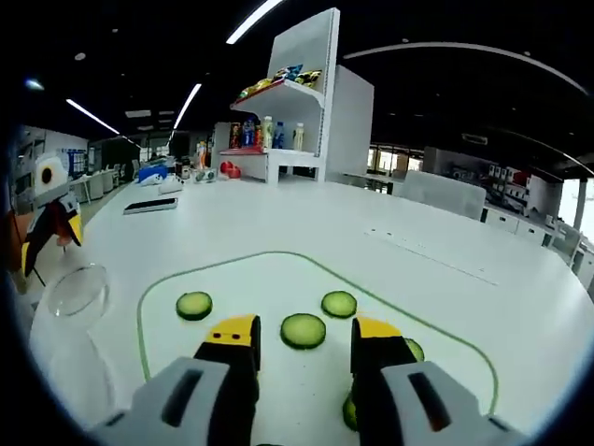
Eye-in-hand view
Report the depth value at the point at (154, 305). Answer in centimetres. Leave out the unit.
=> 13.1
Next: depth of the point at (365, 87) minus depth of the point at (413, 190). Answer in centimetres. Leave out the unit.
=> 178.2
Report the depth value at the point at (261, 105). Answer in centimetres. Leave out the unit.
=> 112.5
depth of the point at (457, 327)
Answer in centimetres. Leave out the unit.
=> 11.7
Is the point at (233, 179) less than 200 centimetres from the camera? Answer yes or no.
=> yes
